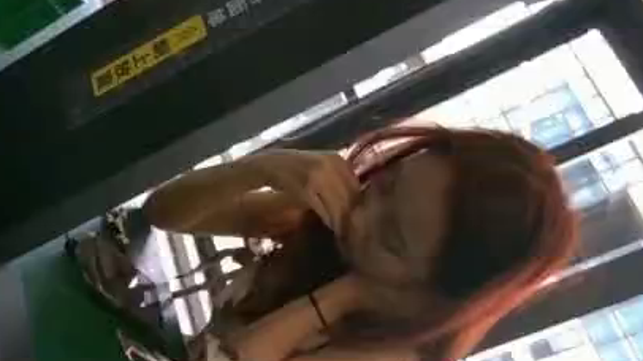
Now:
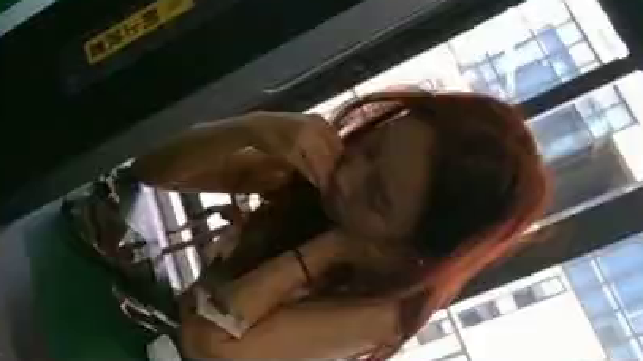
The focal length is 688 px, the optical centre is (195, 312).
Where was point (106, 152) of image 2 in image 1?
[112, 186]
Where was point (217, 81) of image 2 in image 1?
[231, 115]
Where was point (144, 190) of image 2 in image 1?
[155, 233]
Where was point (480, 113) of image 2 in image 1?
[501, 149]
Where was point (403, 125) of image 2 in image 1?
[420, 163]
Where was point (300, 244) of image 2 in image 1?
[314, 288]
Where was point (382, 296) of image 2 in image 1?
[400, 344]
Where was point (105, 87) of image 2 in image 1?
[112, 121]
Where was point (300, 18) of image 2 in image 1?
[320, 50]
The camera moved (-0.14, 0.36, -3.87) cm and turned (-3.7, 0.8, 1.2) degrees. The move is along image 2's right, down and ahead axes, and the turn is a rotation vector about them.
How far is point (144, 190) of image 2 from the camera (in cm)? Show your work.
Match in image 1: (155, 233)
Lens distortion: small
With the camera's turn undone = (155, 233) rotated by (3.7, -0.8, -1.2) degrees = (143, 188)
Parallax in y = 188 - 190 = -2 px, too small to triangulate
Depth ≈ 101.0 cm
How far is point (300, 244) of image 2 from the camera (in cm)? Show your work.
Match in image 1: (314, 288)
Lens distortion: small
With the camera's turn undone = (314, 288) rotated by (3.7, -0.8, -1.2) degrees = (304, 241)
Parallax in x = 304 - 300 = 4 px, too small to triangulate
Depth ≈ 88.9 cm
